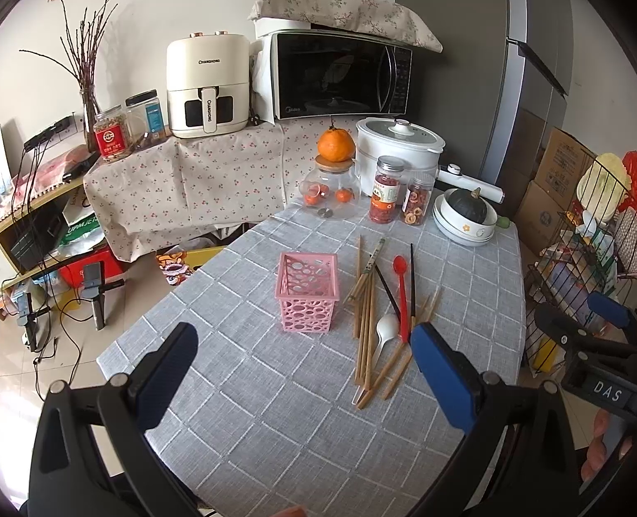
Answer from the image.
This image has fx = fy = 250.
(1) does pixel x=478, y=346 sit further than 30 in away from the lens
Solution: no
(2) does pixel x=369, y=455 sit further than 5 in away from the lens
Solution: yes
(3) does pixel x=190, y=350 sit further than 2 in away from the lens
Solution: yes
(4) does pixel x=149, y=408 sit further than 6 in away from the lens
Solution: no
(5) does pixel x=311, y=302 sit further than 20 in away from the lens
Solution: no
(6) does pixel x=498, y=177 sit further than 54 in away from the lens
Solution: no
